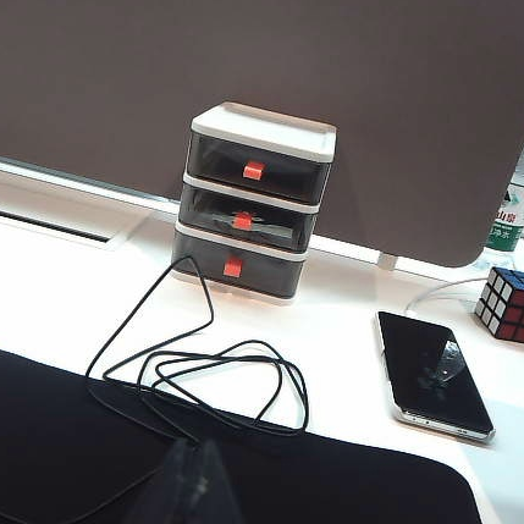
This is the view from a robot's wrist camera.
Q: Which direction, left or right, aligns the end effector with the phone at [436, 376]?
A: Right
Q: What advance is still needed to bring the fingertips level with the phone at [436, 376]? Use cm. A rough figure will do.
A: 28 centimeters
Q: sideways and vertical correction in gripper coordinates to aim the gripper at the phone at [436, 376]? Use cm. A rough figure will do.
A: Right 16 centimeters, then down 25 centimeters
